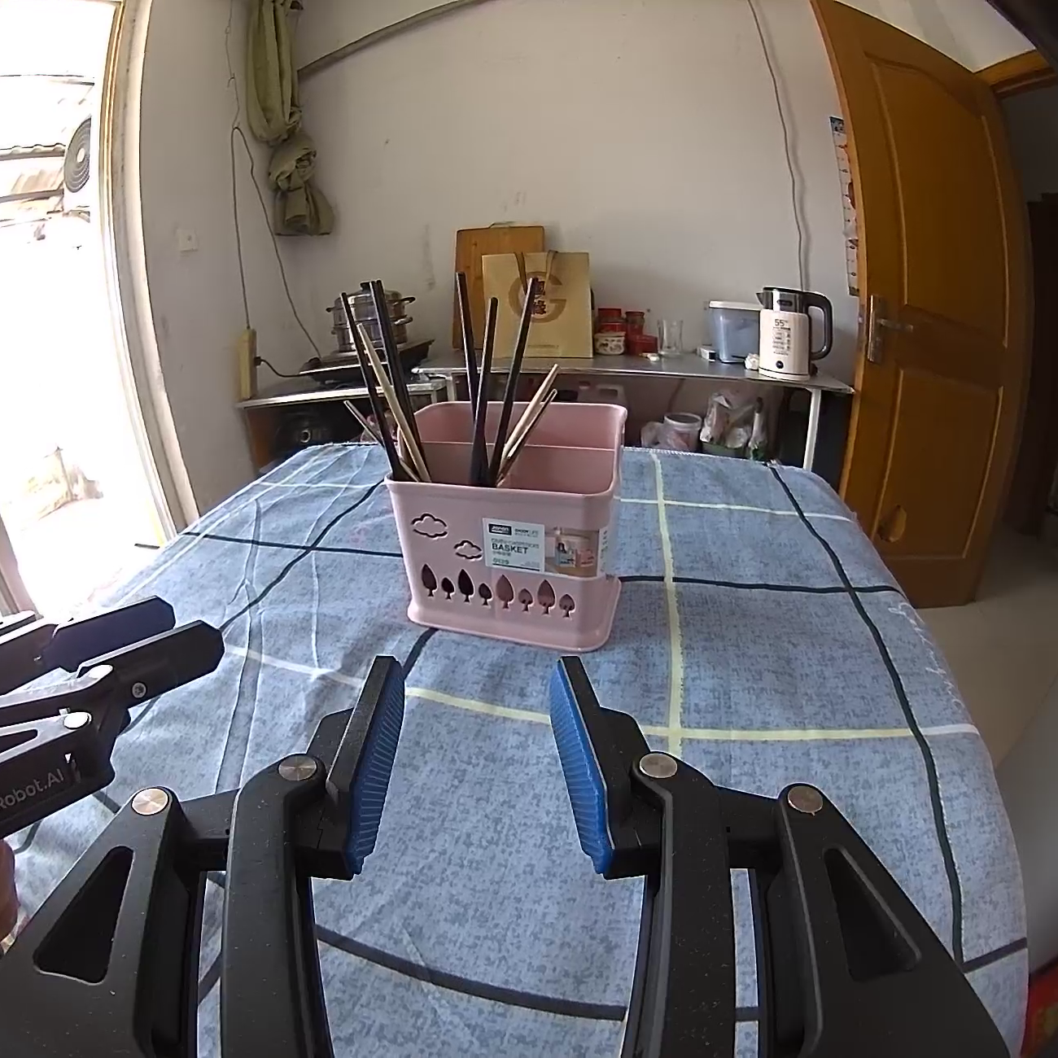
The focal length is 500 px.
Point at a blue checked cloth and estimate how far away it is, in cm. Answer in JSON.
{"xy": [478, 934], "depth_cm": 16.2}
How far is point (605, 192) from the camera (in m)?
1.296
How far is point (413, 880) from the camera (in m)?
0.189
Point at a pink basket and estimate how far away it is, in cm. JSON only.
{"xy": [559, 592], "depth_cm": 30.9}
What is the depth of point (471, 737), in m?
0.263
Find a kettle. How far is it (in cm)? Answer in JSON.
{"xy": [785, 321], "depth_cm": 96.7}
